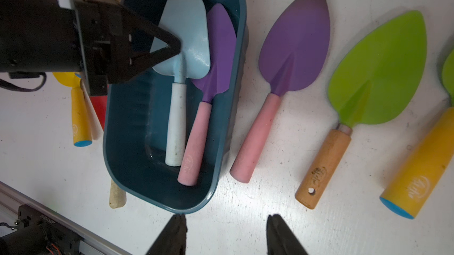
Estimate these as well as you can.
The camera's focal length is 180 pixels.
Of the yellow handle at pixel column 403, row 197 and the purple shovel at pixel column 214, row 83, is the yellow handle the one that isn't nearer the camera?
Answer:
No
Which way, left or right, should the robot turn its wrist to bring the yellow handle to the middle of the picture?
Answer:
Right
Suppose the purple shovel gets carried past the yellow handle to its far side. Would it go left or right across the image?
Answer:
Right
If an editor dragged the two together until they overlapped, respecting occlusion by depth, which of the yellow handle or the purple shovel would stay fully visible?
Answer:
The yellow handle
